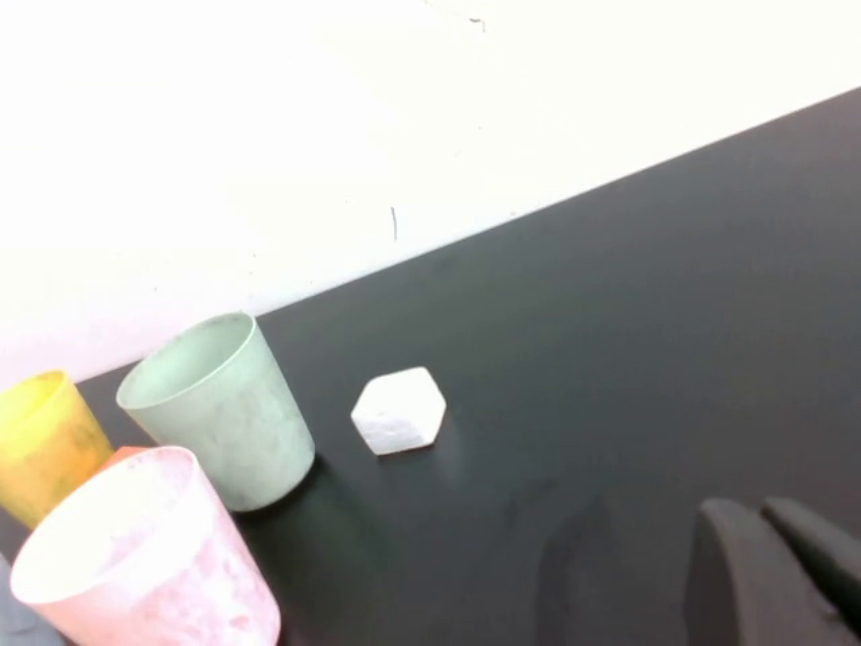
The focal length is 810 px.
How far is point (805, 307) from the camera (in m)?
0.357
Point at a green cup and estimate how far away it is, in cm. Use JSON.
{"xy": [222, 411], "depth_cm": 38.9}
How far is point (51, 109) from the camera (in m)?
0.614
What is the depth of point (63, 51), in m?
0.588
